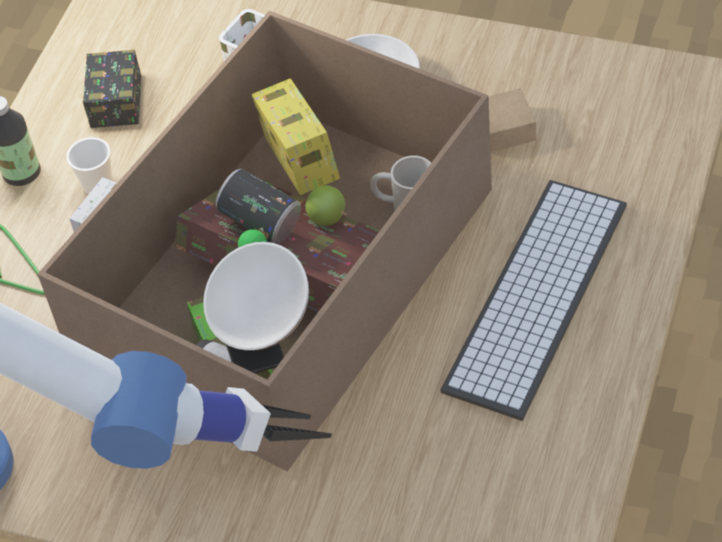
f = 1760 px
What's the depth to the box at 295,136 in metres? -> 2.65m
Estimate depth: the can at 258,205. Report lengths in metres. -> 2.61m
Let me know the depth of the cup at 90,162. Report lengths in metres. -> 2.90m
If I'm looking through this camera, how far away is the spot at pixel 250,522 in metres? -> 2.49m
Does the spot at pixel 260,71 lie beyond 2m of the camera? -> yep
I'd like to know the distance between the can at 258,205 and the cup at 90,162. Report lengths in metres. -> 0.42m
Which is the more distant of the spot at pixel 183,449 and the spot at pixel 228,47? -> the spot at pixel 228,47
